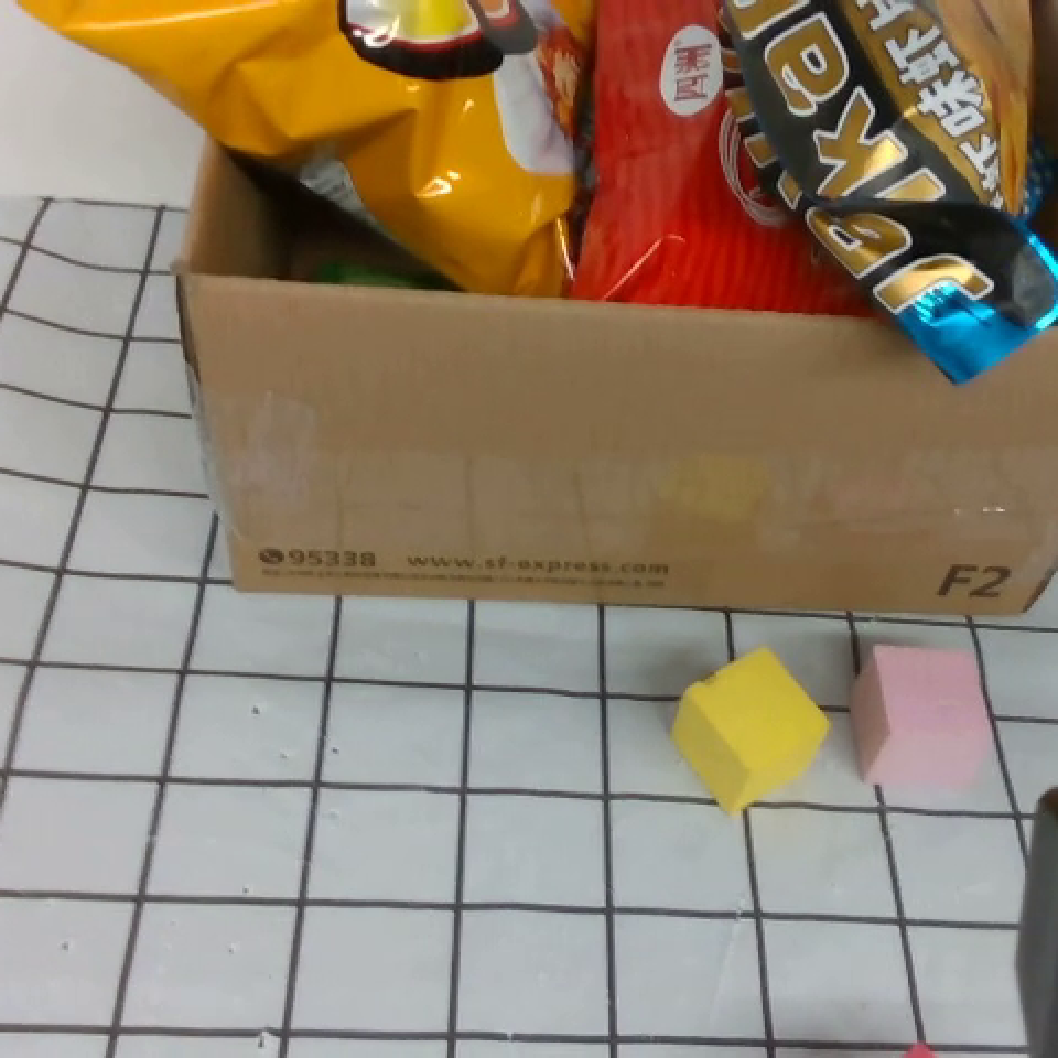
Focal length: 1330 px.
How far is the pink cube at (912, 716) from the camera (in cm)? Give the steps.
Real size ~ 4.7 cm
Opposite edges: (851, 716), (988, 716)
Size in the image = 988 - 851 = 137 px
Depth = focal length * real size / size in the image = 1330 * 4.7 / 137 = 45.6 cm
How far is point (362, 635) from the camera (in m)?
0.479
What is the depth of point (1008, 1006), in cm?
42.8
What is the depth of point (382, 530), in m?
0.456
